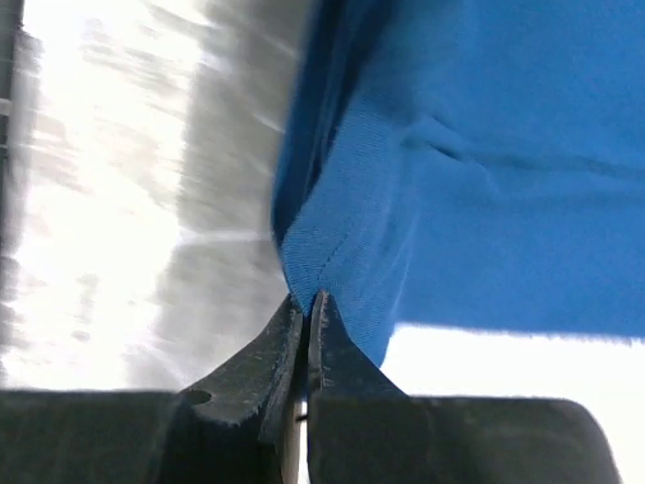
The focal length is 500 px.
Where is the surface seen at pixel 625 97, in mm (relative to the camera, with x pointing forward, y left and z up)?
(255, -157, 75)

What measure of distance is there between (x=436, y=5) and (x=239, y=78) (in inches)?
3.47

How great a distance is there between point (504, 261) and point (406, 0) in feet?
0.445

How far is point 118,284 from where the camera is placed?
0.200m

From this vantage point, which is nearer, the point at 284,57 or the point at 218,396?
the point at 218,396

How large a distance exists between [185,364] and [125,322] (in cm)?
3.2

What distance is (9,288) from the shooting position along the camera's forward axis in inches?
7.35

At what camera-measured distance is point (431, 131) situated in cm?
22.2

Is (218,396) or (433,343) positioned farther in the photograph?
(433,343)

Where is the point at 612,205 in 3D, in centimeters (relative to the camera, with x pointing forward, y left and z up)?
(27.4, -16.1, 2.0)

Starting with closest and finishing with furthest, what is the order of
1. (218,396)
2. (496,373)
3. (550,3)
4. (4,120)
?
(218,396) → (4,120) → (550,3) → (496,373)

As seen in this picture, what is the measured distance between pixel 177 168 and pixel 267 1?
0.243 ft

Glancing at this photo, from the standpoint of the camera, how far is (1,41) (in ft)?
0.554

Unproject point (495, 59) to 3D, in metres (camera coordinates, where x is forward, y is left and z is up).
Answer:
(0.228, -0.079, 0.084)

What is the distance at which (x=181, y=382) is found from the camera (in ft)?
0.713

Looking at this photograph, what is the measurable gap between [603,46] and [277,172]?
0.577 feet

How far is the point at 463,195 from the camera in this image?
23.9cm

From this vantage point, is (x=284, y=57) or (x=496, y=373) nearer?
(x=284, y=57)

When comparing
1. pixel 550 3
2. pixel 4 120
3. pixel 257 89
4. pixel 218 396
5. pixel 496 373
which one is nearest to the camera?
pixel 218 396

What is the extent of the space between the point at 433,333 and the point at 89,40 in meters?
0.199

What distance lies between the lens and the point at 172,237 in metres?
0.203

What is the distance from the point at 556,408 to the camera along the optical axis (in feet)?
0.110

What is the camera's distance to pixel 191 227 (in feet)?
0.670
